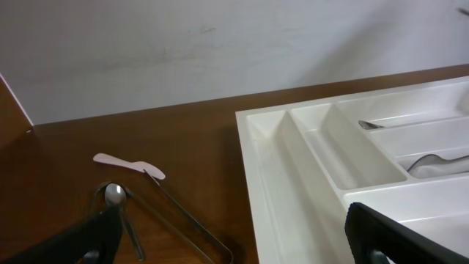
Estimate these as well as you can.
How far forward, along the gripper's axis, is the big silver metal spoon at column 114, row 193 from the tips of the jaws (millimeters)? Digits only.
197
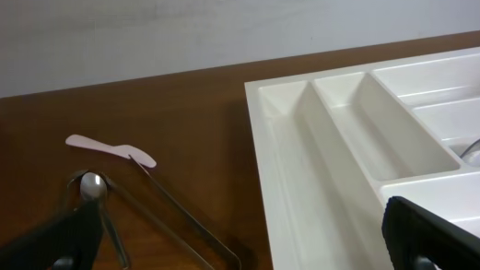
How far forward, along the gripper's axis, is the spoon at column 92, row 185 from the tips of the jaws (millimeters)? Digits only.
197
